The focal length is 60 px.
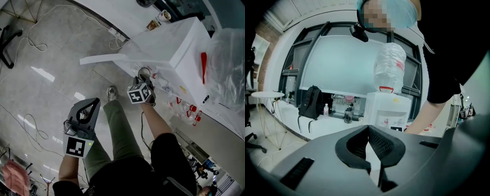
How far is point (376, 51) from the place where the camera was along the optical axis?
97.8cm

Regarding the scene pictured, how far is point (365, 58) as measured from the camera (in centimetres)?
96.3

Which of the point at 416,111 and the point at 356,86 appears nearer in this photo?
the point at 356,86

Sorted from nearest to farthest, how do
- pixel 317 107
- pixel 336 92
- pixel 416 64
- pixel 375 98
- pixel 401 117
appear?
pixel 375 98 < pixel 401 117 < pixel 317 107 < pixel 336 92 < pixel 416 64

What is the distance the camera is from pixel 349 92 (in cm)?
99.1

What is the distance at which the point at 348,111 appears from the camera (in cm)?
80.6

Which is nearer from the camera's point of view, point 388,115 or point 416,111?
point 388,115

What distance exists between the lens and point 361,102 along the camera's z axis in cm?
110.1

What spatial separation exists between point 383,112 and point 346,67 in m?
0.966

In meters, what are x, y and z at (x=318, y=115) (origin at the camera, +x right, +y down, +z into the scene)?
(-0.796, 0.299, 0.747)

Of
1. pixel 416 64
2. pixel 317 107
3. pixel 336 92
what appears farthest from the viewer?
pixel 416 64

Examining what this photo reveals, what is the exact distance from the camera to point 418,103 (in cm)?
117.7

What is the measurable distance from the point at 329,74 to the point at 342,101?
558 mm

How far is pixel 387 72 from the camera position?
377mm

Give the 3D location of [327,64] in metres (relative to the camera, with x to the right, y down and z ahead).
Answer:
(-0.730, -0.591, 0.852)

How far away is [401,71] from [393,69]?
72 mm

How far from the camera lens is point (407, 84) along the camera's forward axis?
3.894 feet

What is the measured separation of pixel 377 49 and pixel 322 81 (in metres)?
1.250

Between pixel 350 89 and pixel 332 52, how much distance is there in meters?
0.828

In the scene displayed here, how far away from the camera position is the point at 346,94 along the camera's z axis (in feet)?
3.229

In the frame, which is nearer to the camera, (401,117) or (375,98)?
(375,98)

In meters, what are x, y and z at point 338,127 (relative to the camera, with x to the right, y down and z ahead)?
(-0.392, 0.408, 0.676)

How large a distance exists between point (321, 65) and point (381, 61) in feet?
3.666
